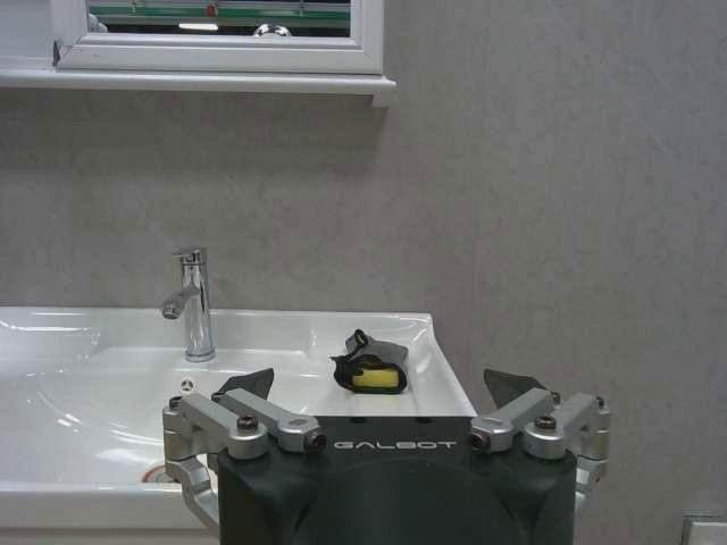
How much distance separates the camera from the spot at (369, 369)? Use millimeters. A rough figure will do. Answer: 634 millimetres.
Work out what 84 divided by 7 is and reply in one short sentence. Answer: 84 divided by 7 is 12.
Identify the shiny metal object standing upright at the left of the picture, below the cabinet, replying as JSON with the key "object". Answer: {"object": "faucet"}
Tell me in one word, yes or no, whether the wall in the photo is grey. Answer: Yes
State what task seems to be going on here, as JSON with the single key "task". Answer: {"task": "reaching toward a small dark pouch-like item with a yellow part on the sink counter, possibly to pick it up"}
